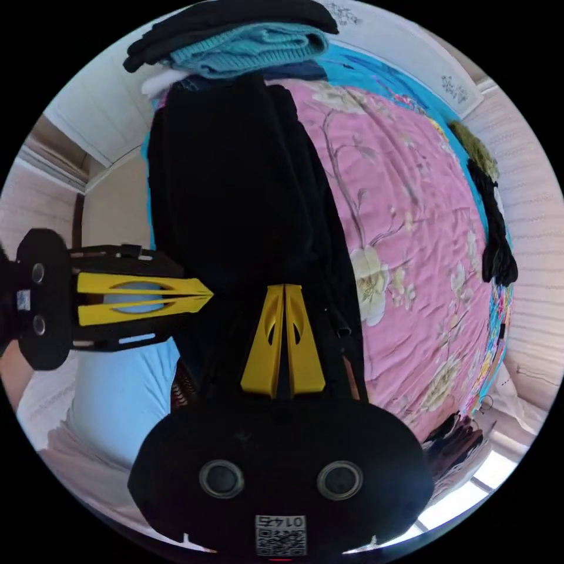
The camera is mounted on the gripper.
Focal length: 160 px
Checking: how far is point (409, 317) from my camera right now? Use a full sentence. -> Point (409, 317) lies at roughly 21.1 centimetres from the camera.
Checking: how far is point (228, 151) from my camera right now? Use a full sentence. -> Point (228, 151) lies at roughly 13.1 centimetres from the camera.
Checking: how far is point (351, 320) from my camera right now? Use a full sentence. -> Point (351, 320) lies at roughly 18.1 centimetres from the camera.
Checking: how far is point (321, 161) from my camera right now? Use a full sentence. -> Point (321, 161) lies at roughly 17.0 centimetres from the camera.
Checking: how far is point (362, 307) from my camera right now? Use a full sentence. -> Point (362, 307) lies at roughly 19.0 centimetres from the camera.
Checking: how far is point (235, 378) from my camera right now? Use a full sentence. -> Point (235, 378) lies at roughly 6.1 centimetres from the camera.
